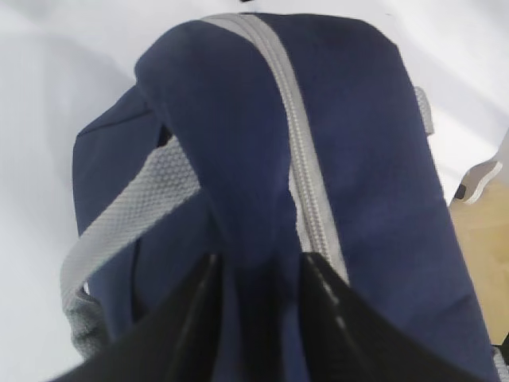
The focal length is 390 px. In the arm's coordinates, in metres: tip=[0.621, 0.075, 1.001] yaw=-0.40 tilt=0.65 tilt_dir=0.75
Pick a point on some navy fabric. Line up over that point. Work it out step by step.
Navy fabric: at (259, 267)
Going straight down, the gripper lands at: (263, 293)
Gap right in the image ≈ -0.004 m
Gap up in the image ≈ 0.008 m
Image right, in the arm's axes = (cos(yaw), sin(yaw)) = (cos(-0.40), sin(-0.40)) = (0.921, -0.389)
Image up, in the arm's axes = (-sin(yaw), cos(yaw)) = (0.389, 0.921)
Move = gap right × image right + gap up × image up = -0.004 × (0.921, -0.389) + 0.008 × (0.389, 0.921) = (-0.001, 0.009) m
New position = tip + move = (0.621, 0.075) + (-0.001, 0.009) = (0.620, 0.084) m
Distance to move = √((-0.001)² + 0.009²) = 0.009 m
Lined up before the move (within 0.02 m)? 0.009 < 0.02, so yes
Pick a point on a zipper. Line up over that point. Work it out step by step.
Zipper: at (305, 175)
Going straight down, the gripper lands at: (263, 293)
Gap right in the image ≈ 0.013 m
Gap up in the image ≈ 0.037 m
Image right, in the arm's axes = (cos(yaw), sin(yaw)) = (cos(-0.40), sin(-0.40)) = (0.921, -0.389)
Image up, in the arm's axes = (-sin(yaw), cos(yaw)) = (0.389, 0.921)
Move = gap right × image right + gap up × image up = 0.013 × (0.921, -0.389) + 0.037 × (0.389, 0.921) = (0.026, 0.029) m
New position = tip + move = (0.621, 0.075) + (0.026, 0.029) = (0.647, 0.104) m
Distance to move = √(0.026² + 0.029²) = 0.039 m
Lined up before the move (within 0.02 m)? 0.039 ≥ 0.02, so no
